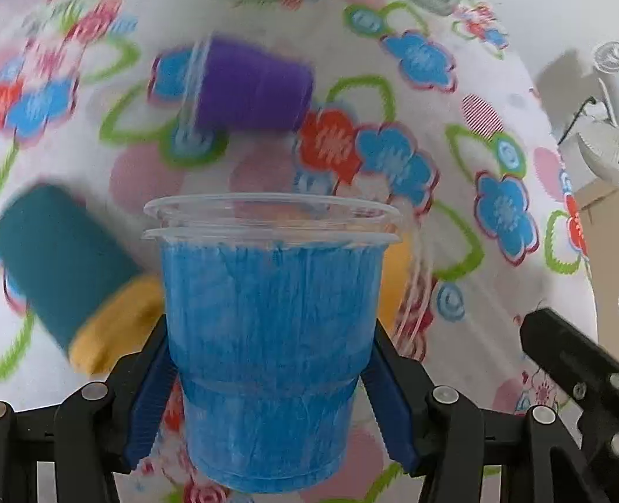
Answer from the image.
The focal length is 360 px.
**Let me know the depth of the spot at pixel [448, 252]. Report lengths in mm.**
Along the camera's viewing axis, the spot at pixel [448, 252] is 256 mm out.

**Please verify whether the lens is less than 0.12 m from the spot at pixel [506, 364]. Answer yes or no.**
No

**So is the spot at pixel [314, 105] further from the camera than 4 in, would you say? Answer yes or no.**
Yes

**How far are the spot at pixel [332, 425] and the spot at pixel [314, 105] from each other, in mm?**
The estimated distance from the spot at pixel [314, 105] to the spot at pixel [332, 425] is 239 mm.

